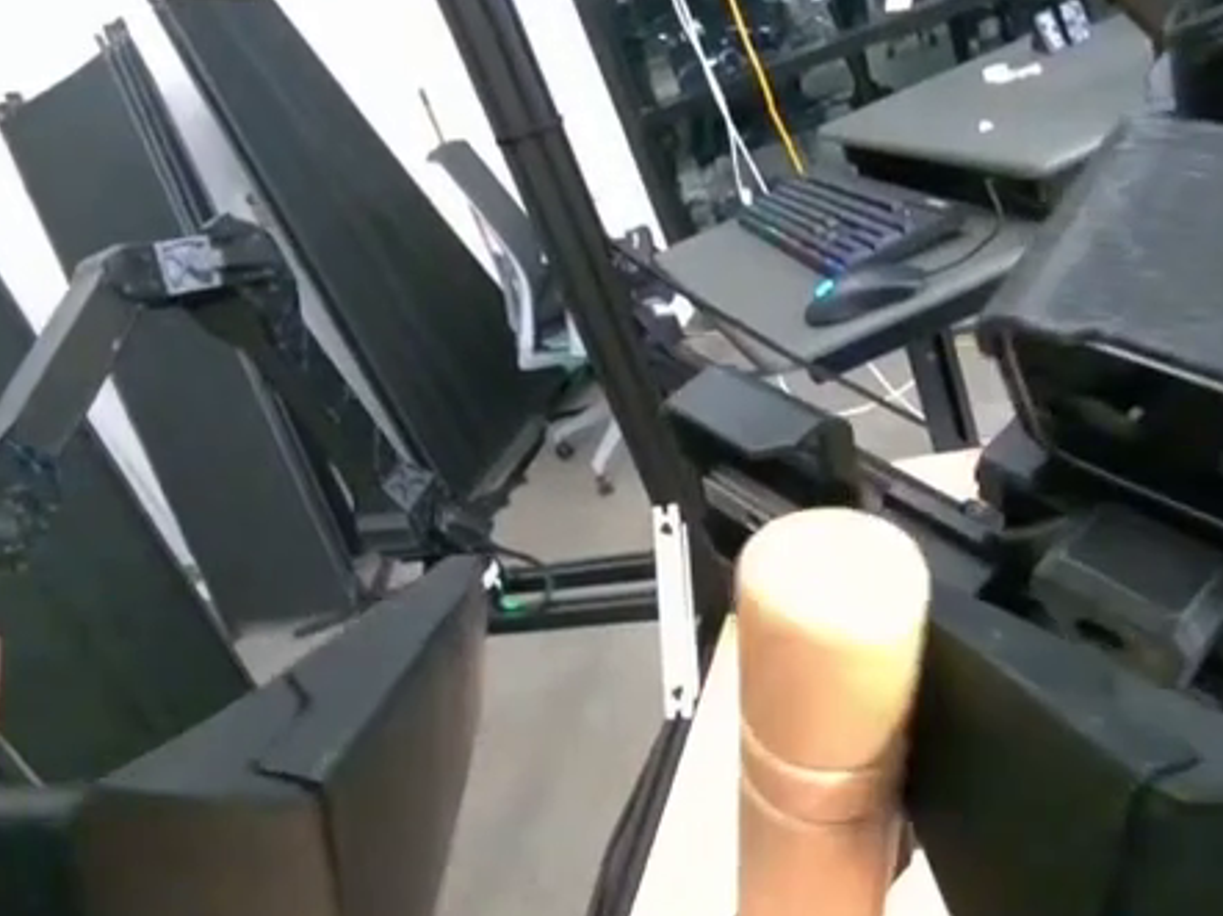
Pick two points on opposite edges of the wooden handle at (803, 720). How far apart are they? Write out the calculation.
Actual size ≈ 1.5 cm
Opposite edges: (742, 720), (906, 720)
Size in the image = 906 - 742 = 164 px
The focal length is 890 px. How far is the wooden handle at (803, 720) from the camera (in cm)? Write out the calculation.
Distance = focal length * actual size / size in the image = 890 * 1.5 / 164 = 8.1 cm
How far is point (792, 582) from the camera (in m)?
0.078
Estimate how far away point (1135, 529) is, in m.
0.128
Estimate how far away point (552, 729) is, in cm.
203.8
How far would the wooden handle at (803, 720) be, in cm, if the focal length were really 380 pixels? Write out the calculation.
Distance = focal length * actual size / size in the image = 380 * 1.5 / 164 = 3.5 cm
